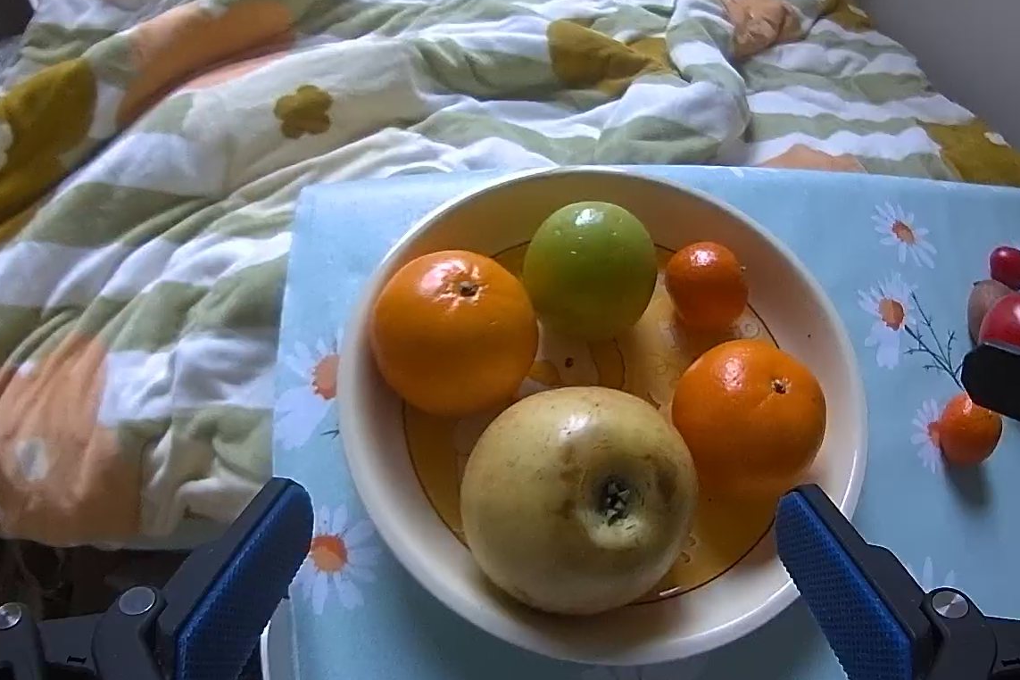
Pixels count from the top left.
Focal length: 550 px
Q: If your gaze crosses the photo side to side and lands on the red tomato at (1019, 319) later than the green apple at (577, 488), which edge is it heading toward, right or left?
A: Right
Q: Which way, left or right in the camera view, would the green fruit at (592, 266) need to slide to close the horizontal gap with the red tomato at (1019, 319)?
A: Right
